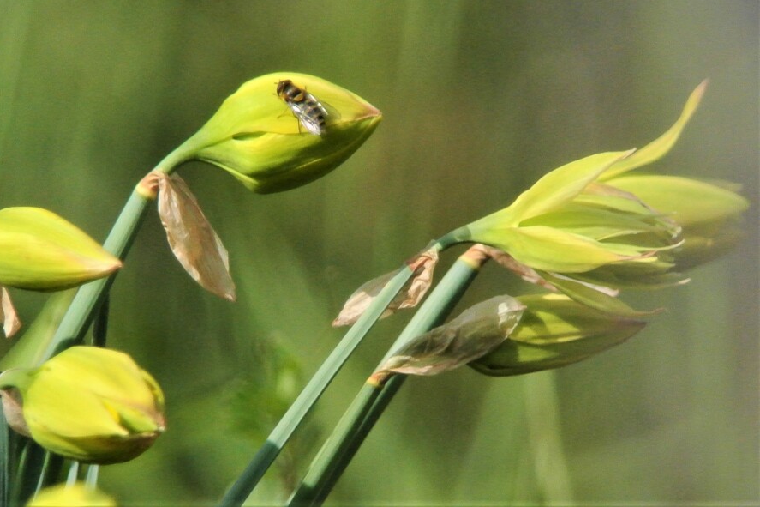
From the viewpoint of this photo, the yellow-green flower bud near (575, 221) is 8 in away.
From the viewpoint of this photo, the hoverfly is 8 in away.
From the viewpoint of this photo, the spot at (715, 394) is 10 in away.
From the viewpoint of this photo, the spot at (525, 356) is 8 in away.
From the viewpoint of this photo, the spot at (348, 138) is 8 in away.
